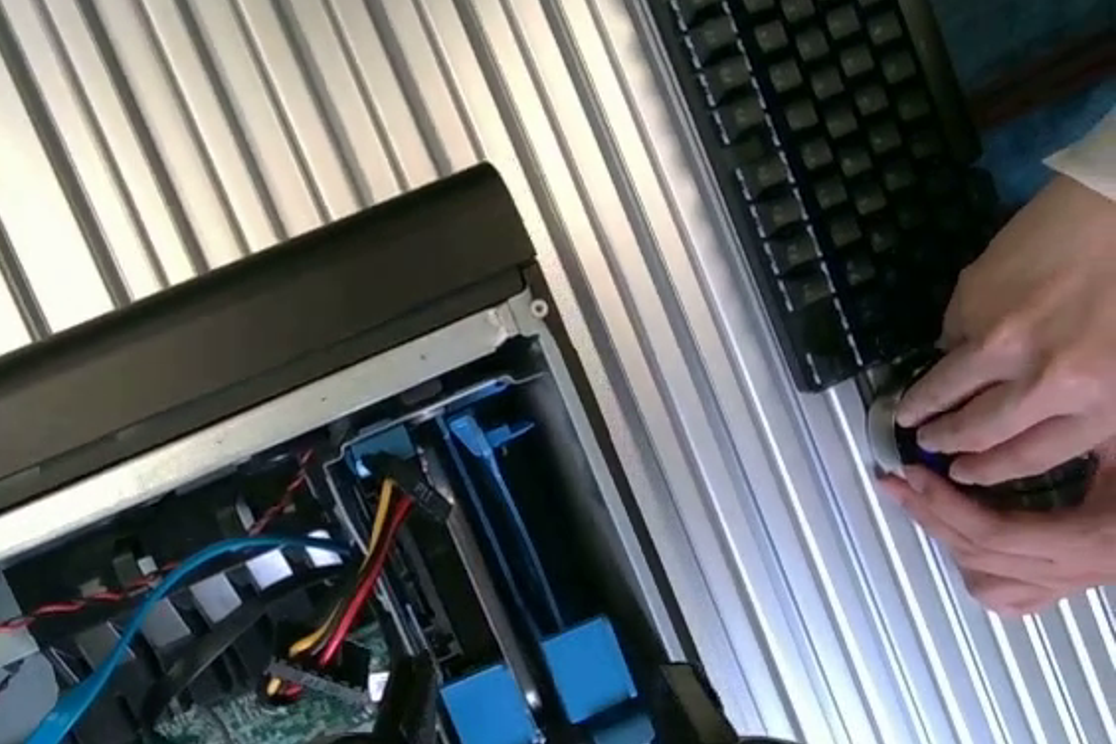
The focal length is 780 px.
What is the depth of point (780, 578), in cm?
40.7
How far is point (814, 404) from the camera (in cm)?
40.4
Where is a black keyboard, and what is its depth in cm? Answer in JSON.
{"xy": [792, 12], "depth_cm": 36.0}
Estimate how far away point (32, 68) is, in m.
0.355
